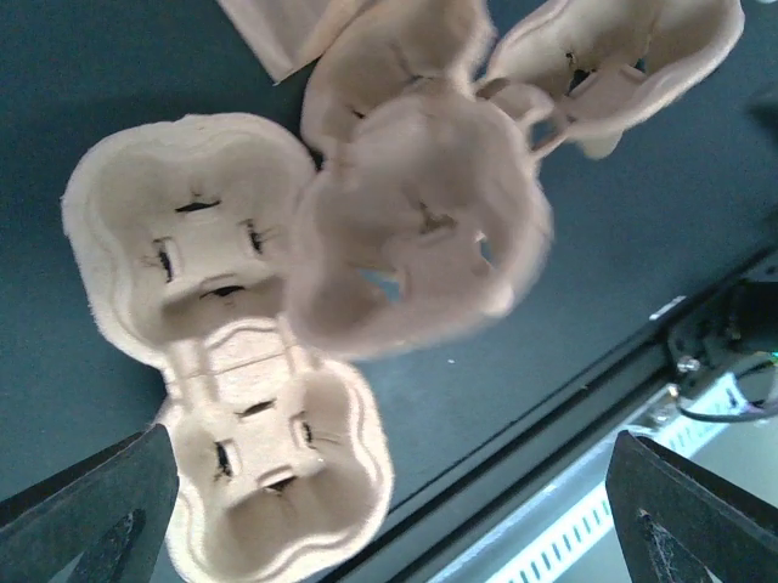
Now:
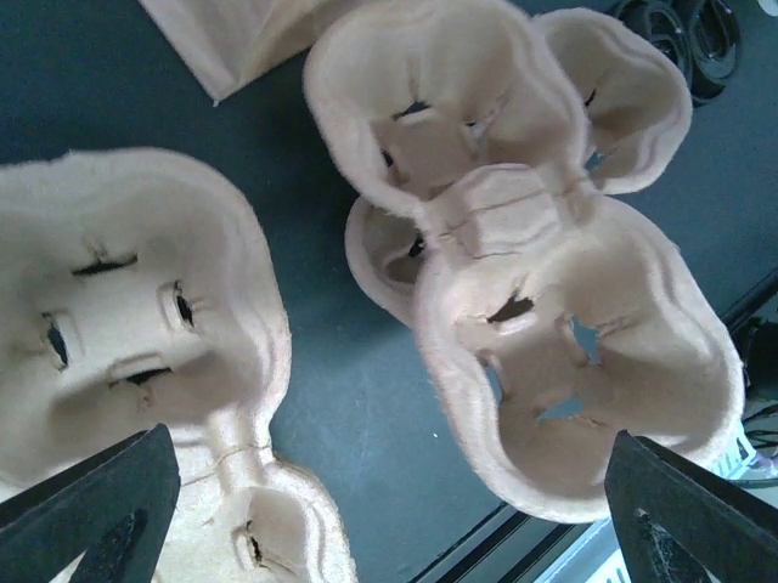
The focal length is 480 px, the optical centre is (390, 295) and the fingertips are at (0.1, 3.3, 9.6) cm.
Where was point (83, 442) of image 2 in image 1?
[186, 330]
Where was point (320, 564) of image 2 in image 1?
[359, 433]
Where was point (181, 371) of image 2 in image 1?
[252, 289]
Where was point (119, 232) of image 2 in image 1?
[213, 178]
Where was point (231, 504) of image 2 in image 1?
[290, 393]
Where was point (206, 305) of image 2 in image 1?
[274, 233]
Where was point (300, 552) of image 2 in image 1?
[344, 423]
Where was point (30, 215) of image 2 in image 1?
[156, 160]
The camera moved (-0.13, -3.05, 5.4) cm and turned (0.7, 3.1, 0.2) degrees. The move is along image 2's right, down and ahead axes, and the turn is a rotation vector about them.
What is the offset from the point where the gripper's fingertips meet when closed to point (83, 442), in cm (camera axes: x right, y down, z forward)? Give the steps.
In image 1: (186, 330)
Lens distortion: small
Corrected for the turn = (186, 330) rotated by (-0.7, -3.1, -0.2) degrees = (155, 338)
Parallax in y = 338 − 442 = -104 px
Pixels from centre = 338 − 295 = 43 px
Depth = (focal length × move down − pixels from centre × move ahead) / parallax = (480 × (-3.05) − 43 × 5.4) / (-104) = (-1464 − 232.2) / (-104) = -1696.2 / (-104) = 16.3 cm
Right of the camera ≈ -10.6 cm
Down from the camera ≈ 5.1 cm
From the fingertips = (right, down, depth) − fingertips = (-10.6, 5.1, 16.3) − (0.1, 3.3, 9.6) = (-10.7, 1.8, 6.7) cm
Is that point where the fingertips would close? no
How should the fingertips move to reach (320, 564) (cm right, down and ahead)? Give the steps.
In image 1: (359, 433)
Lens distortion: small
Corrected for the turn = (359, 433) rotated by (-0.7, -3.1, -0.2) degrees = (333, 440)
Parallax in y = 440 − 564 = -124 px
Pixels from centre = 440 − 295 = 145 px
Depth = (focal length × move down − pixels from centre × move ahead) / parallax = (480 × (-3.05) − 145 × 5.4) / (-124) = (-1464 − 783) / (-124) = -2247 / (-124) = 18.1 cm
Right of the camera ≈ -2.7 cm
Down from the camera ≈ 10.3 cm
From the fingertips = (right, down, depth) − fingertips = (-2.7, 10.3, 18.1) − (0.1, 3.3, 9.6) = (-2.8, 7.0, 8.5) cm
Is that point where the fingertips would close? no
